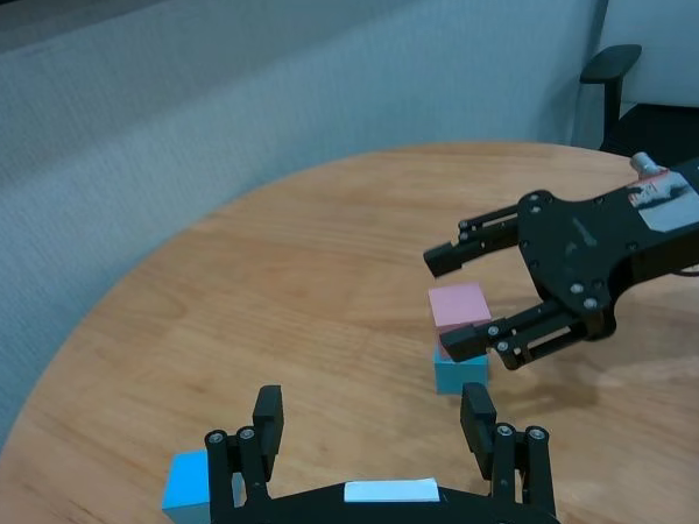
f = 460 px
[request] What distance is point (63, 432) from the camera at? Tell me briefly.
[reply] Point (63, 432) sits about 31.5 centimetres away.
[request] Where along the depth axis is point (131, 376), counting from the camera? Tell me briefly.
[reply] Roughly 34.7 centimetres from the viewpoint.
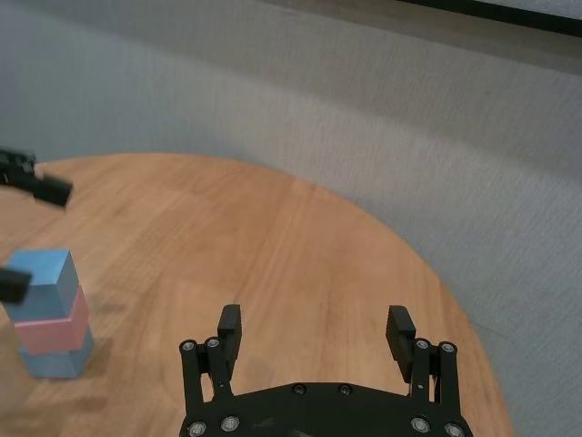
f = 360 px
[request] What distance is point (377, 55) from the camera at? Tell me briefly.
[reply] Point (377, 55) sits about 39.6 centimetres away.
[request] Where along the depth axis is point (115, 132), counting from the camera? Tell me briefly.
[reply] Roughly 67.2 centimetres from the viewpoint.
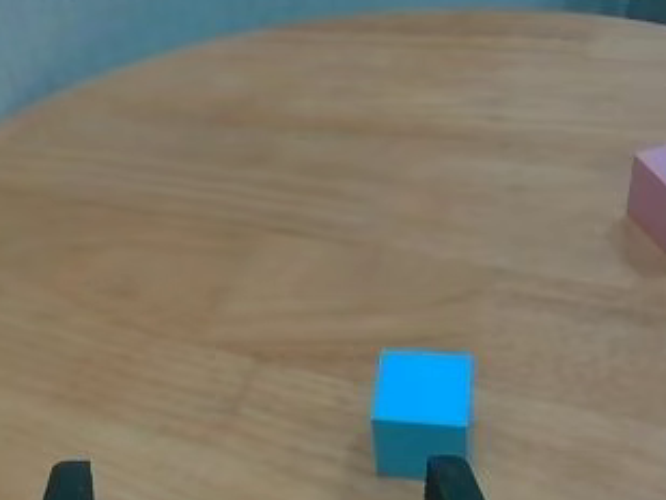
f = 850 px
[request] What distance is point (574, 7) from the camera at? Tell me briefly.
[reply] Point (574, 7) sits about 124.0 centimetres away.
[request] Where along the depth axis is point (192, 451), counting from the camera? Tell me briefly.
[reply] Roughly 30.4 centimetres from the viewpoint.
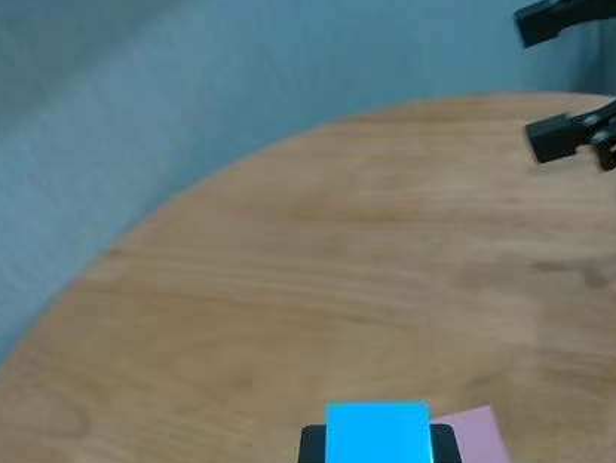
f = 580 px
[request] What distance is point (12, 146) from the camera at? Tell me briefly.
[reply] Point (12, 146) sits about 41.6 centimetres away.
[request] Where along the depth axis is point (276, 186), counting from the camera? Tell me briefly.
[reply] Roughly 47.2 centimetres from the viewpoint.
